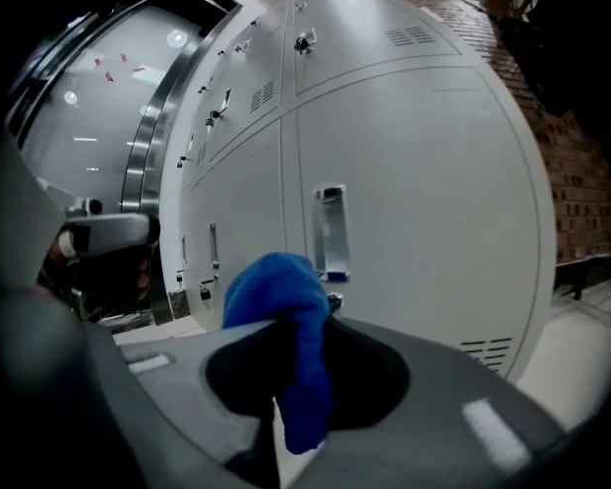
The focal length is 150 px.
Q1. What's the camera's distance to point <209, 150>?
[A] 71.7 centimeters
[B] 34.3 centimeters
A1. B

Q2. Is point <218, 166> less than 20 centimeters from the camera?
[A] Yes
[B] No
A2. B

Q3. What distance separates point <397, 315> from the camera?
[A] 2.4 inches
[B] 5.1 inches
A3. B

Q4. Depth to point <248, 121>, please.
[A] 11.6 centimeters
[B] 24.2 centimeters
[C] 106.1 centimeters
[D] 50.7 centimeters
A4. B

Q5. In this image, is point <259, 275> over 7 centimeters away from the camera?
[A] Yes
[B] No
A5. A

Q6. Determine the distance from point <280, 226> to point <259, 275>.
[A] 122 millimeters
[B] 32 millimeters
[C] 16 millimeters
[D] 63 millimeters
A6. A

